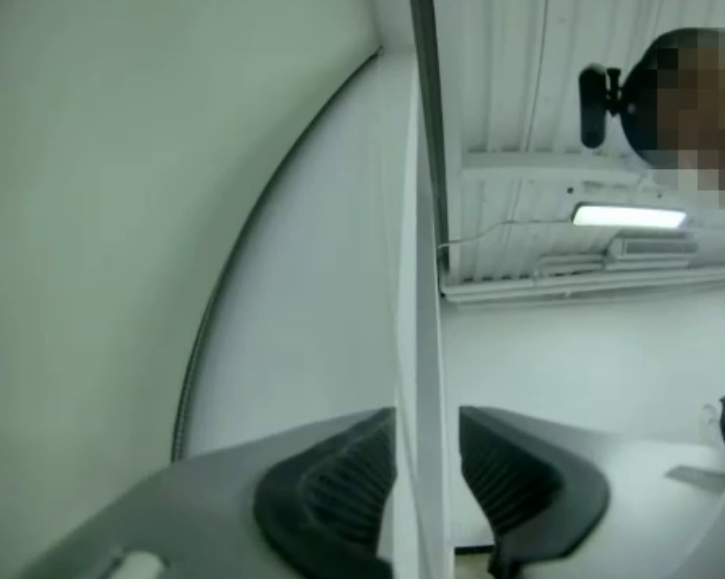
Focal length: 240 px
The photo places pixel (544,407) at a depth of 1.7 m.
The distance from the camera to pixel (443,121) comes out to 1.0 m.
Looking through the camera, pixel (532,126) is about 1.0 m away.
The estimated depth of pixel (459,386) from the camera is 2.0 m.
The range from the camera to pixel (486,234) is 1.9 m.
